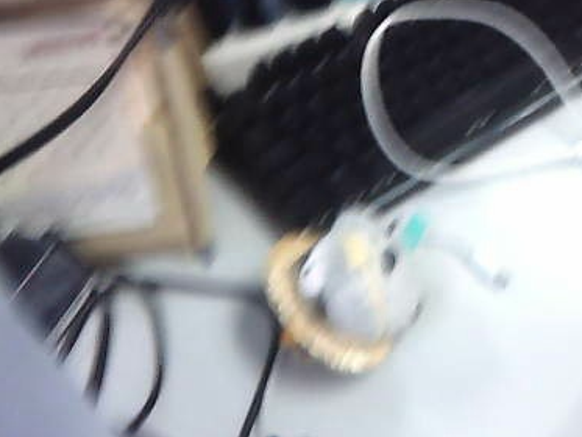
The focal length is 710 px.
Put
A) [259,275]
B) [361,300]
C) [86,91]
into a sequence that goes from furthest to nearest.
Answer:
[259,275], [86,91], [361,300]

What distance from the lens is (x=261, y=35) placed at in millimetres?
500

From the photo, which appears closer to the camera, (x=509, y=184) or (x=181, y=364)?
(x=181, y=364)

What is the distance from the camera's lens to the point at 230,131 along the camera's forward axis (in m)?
0.43

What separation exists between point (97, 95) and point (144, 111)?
0.122 ft

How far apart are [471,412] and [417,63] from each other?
21.9 cm

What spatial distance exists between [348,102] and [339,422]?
18.9 cm

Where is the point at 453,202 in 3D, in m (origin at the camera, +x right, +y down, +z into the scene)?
(0.095, -0.009, 0.410)

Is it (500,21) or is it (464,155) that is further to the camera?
(500,21)

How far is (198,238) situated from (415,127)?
14.0 centimetres

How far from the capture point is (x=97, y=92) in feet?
1.11

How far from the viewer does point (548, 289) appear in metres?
0.36

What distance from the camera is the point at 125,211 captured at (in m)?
0.40

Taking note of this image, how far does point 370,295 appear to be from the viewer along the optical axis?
1.023 feet

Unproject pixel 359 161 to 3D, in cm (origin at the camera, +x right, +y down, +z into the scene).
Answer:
(3.9, -3.2, 39.9)

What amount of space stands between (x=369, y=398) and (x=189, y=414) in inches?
3.39

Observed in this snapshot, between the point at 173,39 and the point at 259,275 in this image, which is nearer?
the point at 173,39

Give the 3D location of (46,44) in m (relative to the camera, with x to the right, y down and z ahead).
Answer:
(-0.121, -0.087, 0.360)

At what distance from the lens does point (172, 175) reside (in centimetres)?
38.9

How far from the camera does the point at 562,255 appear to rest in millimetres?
373

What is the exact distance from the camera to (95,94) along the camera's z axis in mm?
338

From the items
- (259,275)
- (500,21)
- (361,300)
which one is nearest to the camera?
(361,300)

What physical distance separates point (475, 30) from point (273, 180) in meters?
0.17
